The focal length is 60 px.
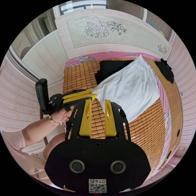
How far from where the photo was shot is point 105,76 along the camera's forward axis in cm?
17.4

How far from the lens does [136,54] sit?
1.316ft

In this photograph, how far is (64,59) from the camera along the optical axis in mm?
513

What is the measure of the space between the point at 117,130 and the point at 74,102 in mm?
127

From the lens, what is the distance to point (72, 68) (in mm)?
374

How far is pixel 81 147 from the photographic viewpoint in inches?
1.60

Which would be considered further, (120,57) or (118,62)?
(120,57)

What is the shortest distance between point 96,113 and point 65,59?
71.2 cm

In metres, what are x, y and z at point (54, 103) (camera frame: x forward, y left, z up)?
(0.142, 0.125, -0.011)

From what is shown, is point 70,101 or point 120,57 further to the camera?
point 120,57

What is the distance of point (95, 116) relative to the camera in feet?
0.90

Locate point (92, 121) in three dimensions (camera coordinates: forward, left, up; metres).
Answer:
(0.270, 0.023, -0.105)

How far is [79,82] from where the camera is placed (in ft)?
1.09

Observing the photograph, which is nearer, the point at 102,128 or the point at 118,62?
the point at 118,62

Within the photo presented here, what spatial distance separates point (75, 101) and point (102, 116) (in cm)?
16.7

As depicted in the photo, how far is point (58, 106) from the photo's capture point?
0.14 m

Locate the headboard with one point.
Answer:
(106, 35)

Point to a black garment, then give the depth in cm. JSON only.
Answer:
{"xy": [112, 68], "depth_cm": 16.7}

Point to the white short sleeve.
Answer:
[130, 92]

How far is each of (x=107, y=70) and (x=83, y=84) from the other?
19.3 cm
